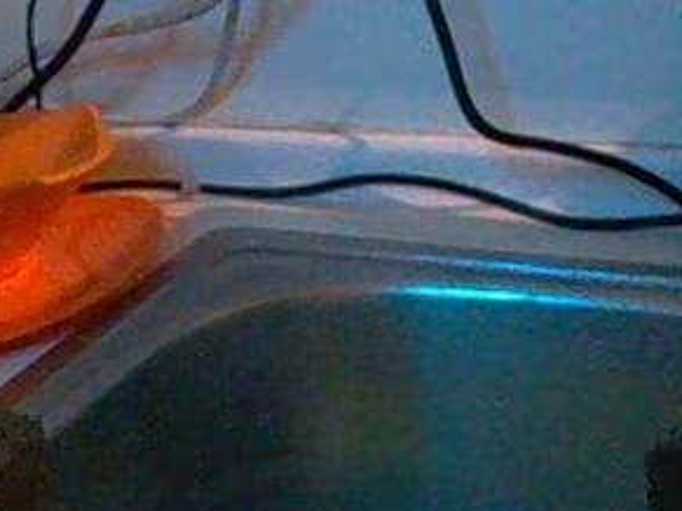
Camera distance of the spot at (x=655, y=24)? 44.3 cm
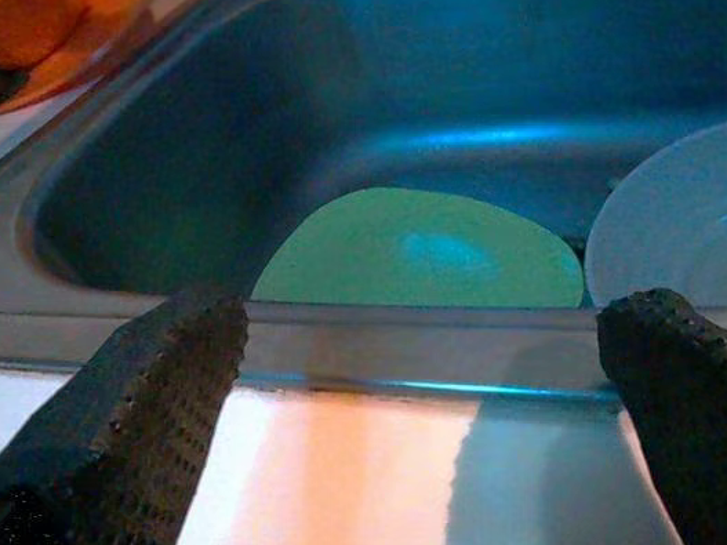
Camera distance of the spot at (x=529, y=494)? 10.0 cm
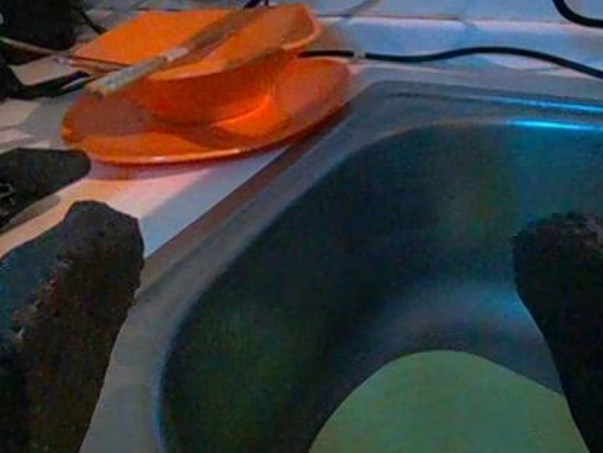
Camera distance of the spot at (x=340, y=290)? 39.2 cm
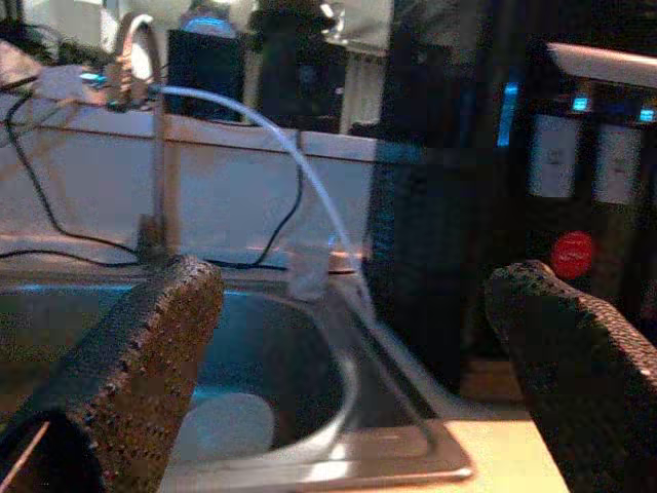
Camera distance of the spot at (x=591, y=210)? 35.3 cm
